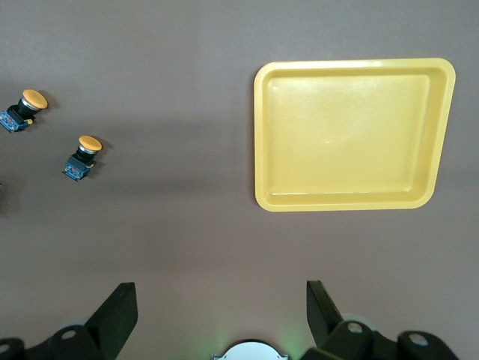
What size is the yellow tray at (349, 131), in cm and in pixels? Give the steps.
True size: about 33.2 cm
Opposite edges: (255, 137), (444, 132)
Size in the image = sqrt((444 - 255)^2 + (137 - 132)^2) = 189 px
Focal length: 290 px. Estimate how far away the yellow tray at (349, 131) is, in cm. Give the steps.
Distance from the camera = focal length * true size / size in the image = 290 * 33.2 / 189 = 50.9 cm
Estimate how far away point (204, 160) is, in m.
0.544
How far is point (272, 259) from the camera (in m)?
0.608
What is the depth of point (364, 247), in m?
0.599
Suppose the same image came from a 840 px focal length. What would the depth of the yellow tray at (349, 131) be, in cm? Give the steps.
Distance from the camera = focal length * true size / size in the image = 840 * 33.2 / 189 = 147.6 cm
